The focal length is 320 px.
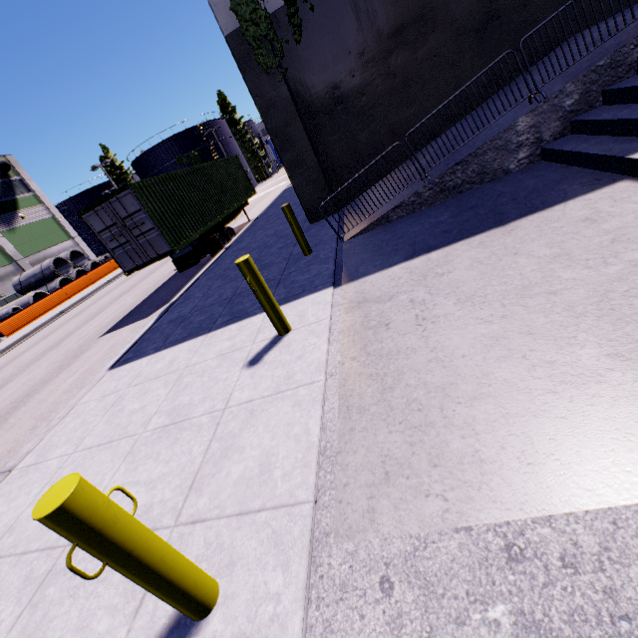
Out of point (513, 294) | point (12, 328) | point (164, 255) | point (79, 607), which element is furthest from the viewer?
point (12, 328)

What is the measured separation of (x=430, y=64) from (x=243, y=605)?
35.4 ft

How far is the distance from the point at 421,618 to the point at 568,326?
7.57 ft

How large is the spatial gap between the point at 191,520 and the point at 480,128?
8.41m

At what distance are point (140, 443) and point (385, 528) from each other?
317 cm

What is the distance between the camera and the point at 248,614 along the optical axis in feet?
5.99

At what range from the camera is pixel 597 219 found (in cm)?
363

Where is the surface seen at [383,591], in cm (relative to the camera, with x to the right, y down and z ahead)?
(34, 144, 169)

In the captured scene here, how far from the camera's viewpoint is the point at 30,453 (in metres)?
4.91

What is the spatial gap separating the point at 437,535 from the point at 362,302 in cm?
299

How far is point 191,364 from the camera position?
16.6 feet

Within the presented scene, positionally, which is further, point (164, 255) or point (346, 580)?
point (164, 255)

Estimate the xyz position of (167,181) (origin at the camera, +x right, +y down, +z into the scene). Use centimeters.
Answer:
(-559, -507, 1180)

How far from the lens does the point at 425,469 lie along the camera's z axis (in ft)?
6.97

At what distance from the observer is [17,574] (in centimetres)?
288

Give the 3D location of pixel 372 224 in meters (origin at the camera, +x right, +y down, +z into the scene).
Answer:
(1.15, -2.02, 6.85)

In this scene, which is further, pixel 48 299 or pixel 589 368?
pixel 48 299

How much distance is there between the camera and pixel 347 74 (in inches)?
328

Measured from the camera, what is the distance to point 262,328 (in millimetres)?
5027

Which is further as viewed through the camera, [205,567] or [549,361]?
[549,361]

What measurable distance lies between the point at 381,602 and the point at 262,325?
12.9 feet

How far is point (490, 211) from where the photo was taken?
506 cm

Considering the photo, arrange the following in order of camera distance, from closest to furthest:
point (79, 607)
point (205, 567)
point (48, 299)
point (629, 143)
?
1. point (205, 567)
2. point (79, 607)
3. point (629, 143)
4. point (48, 299)
